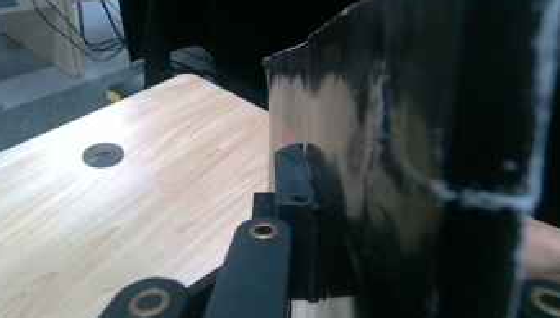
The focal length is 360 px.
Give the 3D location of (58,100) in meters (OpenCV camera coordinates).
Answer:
(-0.904, -0.237, 1.416)

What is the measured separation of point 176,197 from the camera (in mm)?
422

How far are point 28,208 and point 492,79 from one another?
1.456ft

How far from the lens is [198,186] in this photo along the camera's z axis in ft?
1.453

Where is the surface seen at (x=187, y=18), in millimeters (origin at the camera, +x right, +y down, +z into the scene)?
(-406, -615, 1535)

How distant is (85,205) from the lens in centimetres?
38.6

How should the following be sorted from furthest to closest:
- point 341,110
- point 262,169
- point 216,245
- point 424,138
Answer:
point 262,169
point 216,245
point 341,110
point 424,138

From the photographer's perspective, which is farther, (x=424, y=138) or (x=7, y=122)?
(x=7, y=122)

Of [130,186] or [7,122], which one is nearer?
[130,186]

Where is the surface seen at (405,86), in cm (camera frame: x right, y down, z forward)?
(1.7, -1.0, 4.9)

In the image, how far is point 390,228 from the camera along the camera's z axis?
0.056 m

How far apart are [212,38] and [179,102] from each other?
116.3cm

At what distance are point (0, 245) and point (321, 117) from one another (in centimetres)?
38.1

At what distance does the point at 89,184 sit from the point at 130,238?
9.6 centimetres

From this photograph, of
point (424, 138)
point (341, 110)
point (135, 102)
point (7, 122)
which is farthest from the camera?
point (7, 122)

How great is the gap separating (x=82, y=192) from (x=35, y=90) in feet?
4.386

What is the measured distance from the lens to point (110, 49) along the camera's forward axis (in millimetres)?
1733

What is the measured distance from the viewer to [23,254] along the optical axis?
0.331m

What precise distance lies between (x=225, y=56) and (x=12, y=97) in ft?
2.871

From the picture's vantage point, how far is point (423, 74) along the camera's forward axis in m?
0.045

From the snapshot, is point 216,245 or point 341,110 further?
point 216,245

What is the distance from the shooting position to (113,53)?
1.750 meters

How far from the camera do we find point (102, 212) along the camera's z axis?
1.262 feet
